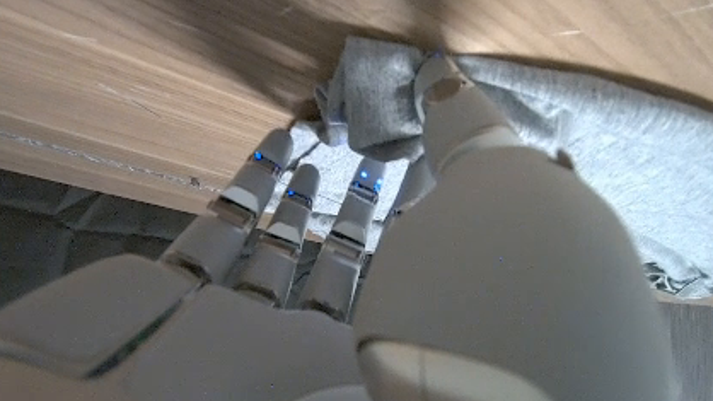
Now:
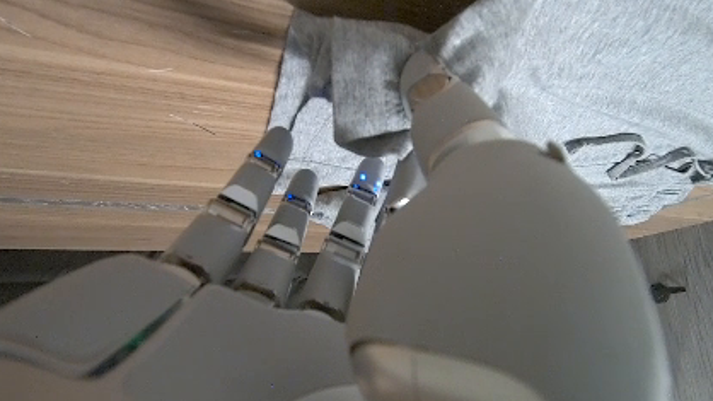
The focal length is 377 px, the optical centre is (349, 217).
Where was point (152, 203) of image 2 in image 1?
[92, 156]
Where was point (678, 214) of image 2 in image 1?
hidden
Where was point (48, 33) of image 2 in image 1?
out of view
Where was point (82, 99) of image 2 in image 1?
out of view
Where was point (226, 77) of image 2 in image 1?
[168, 67]
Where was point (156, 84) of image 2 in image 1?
[77, 50]
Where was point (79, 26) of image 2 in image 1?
out of view
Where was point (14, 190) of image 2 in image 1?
out of view
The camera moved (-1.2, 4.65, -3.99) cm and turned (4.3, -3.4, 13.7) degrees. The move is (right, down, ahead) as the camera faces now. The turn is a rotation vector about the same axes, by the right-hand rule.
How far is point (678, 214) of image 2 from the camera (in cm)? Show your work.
Same point in image 1: hidden, so can't triangulate
Estimated depth ≈ 61.4 cm
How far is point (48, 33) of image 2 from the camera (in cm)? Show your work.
Same point in image 1: out of view, so can't triangulate
Estimated depth ≈ 18.7 cm
